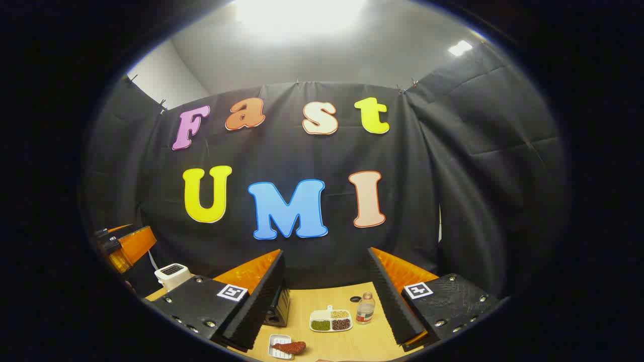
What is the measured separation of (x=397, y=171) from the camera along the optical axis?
0.75 m

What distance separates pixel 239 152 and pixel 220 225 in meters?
0.41

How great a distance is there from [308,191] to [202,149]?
618 millimetres

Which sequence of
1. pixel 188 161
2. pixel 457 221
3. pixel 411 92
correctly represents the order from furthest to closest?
1. pixel 411 92
2. pixel 188 161
3. pixel 457 221

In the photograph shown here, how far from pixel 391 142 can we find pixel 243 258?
100.9 centimetres

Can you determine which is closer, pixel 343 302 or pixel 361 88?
pixel 343 302

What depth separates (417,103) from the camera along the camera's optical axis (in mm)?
721

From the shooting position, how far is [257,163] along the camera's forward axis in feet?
2.27

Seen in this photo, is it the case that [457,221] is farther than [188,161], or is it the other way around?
[188,161]

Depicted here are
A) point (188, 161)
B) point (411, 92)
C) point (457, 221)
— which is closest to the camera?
point (457, 221)

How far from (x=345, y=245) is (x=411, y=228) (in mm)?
347

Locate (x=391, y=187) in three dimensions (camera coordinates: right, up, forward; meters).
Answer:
(0.338, -0.020, 0.737)

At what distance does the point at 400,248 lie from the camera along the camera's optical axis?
2.269 ft

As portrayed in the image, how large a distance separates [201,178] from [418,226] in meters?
1.12

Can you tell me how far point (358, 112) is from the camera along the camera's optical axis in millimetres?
793

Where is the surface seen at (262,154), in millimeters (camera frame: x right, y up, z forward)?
(-280, 159, 702)

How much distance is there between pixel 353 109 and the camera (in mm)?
795

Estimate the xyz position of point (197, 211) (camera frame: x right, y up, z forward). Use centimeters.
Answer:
(-62.0, -15.7, 60.5)

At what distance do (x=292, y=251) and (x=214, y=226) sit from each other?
0.41 metres

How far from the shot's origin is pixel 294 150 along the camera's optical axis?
28.37 inches

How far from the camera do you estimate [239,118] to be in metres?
0.69

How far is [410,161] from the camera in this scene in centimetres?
73.3

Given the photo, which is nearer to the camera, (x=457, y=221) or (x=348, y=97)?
(x=457, y=221)
